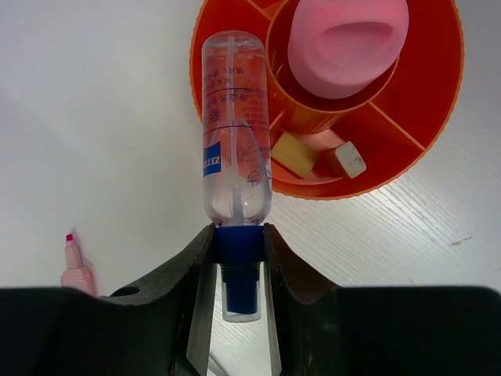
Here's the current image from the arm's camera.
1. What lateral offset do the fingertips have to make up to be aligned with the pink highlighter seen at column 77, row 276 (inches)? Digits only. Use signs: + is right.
-5.9
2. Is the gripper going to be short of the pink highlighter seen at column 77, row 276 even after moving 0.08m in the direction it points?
nope
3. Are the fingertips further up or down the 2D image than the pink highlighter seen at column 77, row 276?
up
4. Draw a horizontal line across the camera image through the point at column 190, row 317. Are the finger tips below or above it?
above
